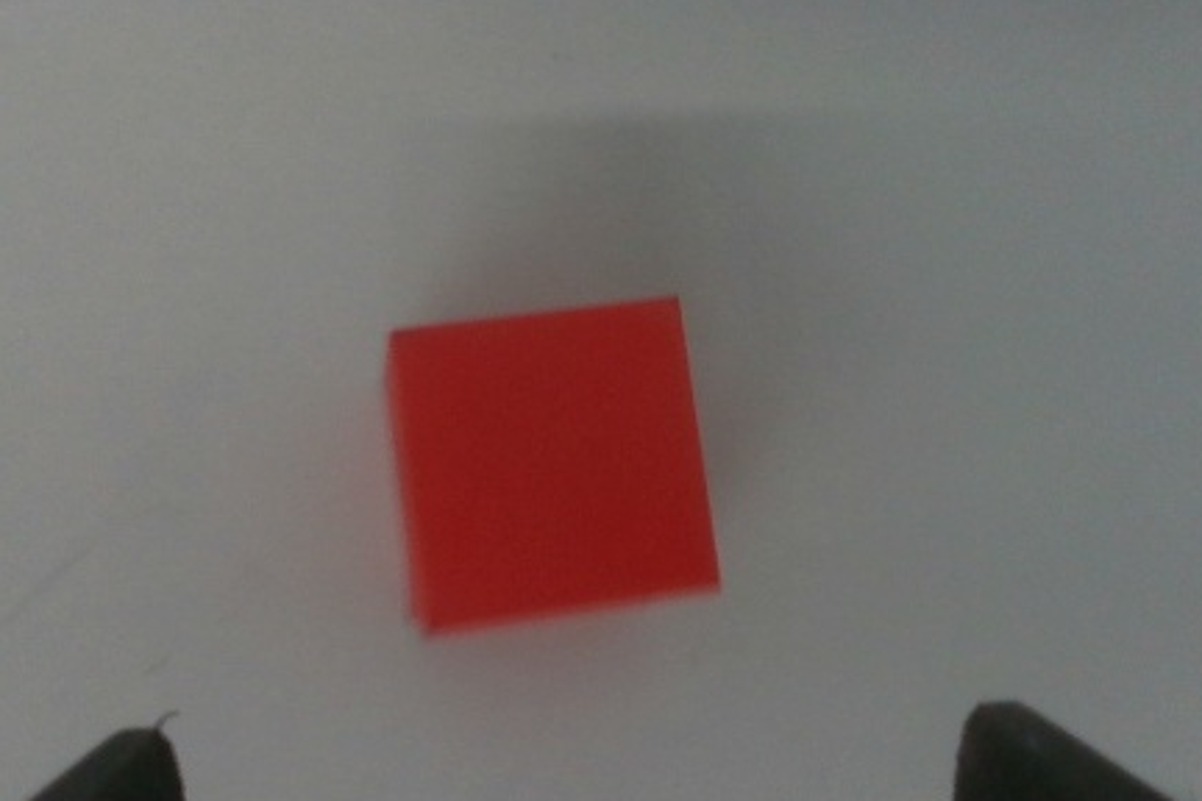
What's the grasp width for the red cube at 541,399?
0.050 m
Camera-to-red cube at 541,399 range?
0.210 m
